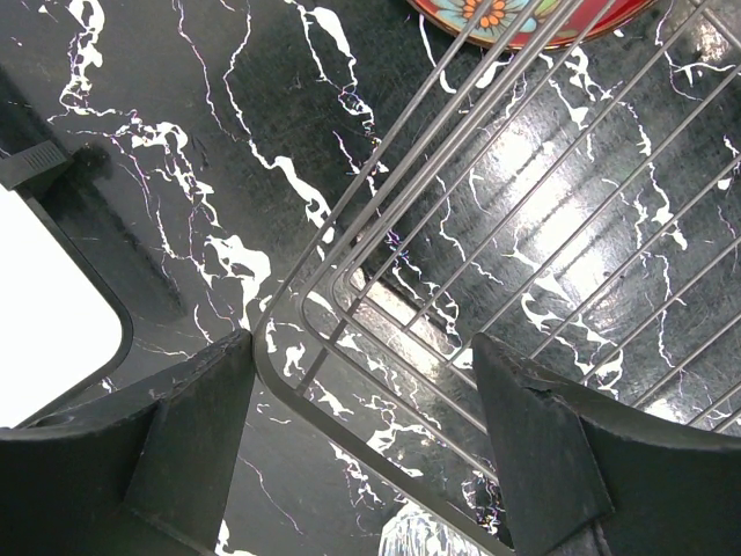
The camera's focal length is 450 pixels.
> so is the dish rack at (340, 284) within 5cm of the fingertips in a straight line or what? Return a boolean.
False
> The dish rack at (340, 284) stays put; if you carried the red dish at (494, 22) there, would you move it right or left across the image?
left
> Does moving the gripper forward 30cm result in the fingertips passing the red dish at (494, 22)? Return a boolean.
True
